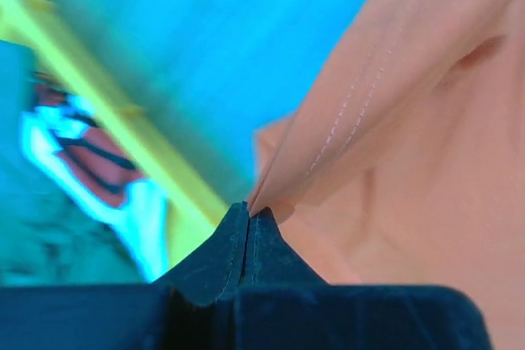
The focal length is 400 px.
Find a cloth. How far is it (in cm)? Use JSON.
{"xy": [64, 142], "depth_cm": 28.0}
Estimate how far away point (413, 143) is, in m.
0.272
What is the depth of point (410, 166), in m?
0.277
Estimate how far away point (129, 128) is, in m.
0.280
